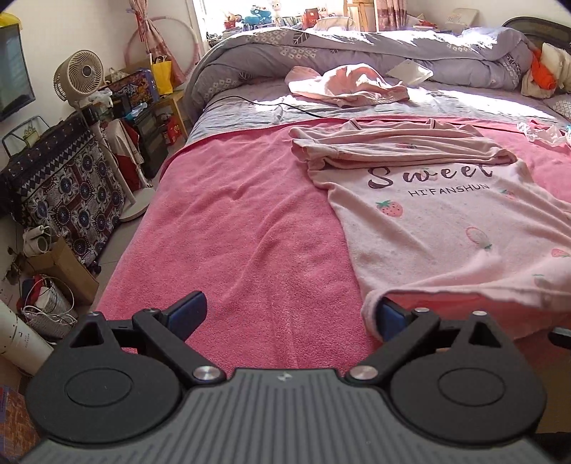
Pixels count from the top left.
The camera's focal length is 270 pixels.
- point column 403, row 333 distance to camera: 7.8 cm
- camera distance difference point column 390, row 28 vs point column 272, row 215: 137.2 cm
- closest to lens, point column 506, row 298 or point column 207, row 259: point column 506, row 298
- point column 180, row 30 camera depth: 171.4 cm
